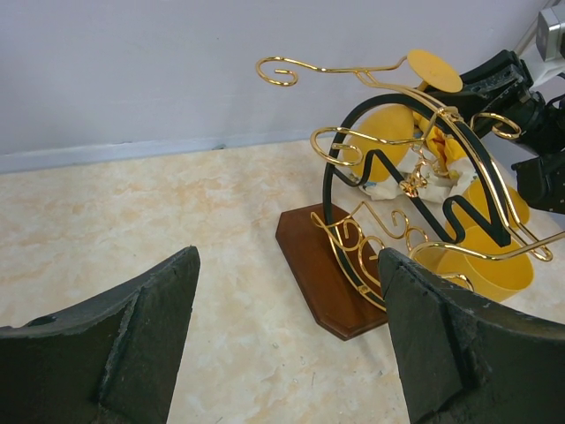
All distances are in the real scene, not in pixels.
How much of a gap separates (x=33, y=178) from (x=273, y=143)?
0.40 metres

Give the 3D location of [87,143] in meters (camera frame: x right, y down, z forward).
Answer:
(-0.331, -0.114, 0.567)

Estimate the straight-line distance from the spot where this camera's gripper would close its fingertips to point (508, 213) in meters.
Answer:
0.21

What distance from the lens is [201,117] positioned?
0.61 metres

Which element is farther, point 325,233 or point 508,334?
point 325,233

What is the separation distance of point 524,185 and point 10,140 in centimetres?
73.7

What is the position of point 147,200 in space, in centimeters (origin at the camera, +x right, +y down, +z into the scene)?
(-21.7, -1.8, 53.5)

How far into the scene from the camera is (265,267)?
50.2 centimetres

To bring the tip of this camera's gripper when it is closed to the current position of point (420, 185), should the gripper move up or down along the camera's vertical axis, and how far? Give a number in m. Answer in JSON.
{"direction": "up", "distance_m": 0.047}

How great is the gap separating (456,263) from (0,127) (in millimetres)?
647

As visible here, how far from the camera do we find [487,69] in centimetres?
40.3

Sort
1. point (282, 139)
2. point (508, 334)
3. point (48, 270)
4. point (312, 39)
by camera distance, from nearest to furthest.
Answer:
point (508, 334), point (48, 270), point (312, 39), point (282, 139)

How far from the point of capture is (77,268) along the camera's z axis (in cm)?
44.9

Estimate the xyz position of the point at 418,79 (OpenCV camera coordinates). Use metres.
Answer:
(0.275, -0.279, 0.720)

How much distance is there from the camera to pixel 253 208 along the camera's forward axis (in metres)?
0.56

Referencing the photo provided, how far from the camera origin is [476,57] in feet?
2.40

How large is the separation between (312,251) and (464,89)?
29.0 cm

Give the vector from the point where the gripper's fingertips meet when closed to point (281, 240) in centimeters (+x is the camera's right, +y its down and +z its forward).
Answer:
(-1.0, 2.4, 37.6)

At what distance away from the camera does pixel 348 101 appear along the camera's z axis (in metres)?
0.70

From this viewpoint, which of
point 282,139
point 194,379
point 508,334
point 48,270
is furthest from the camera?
point 282,139

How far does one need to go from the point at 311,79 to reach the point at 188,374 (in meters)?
0.51

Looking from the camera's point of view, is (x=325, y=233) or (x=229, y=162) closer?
(x=325, y=233)

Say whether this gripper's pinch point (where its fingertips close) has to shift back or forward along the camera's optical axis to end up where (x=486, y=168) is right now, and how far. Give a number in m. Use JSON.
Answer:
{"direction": "forward", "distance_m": 0.121}

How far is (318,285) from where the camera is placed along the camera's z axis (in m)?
0.48

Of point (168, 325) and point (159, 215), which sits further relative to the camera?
point (159, 215)

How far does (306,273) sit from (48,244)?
35.6 cm

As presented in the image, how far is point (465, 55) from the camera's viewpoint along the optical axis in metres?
0.71
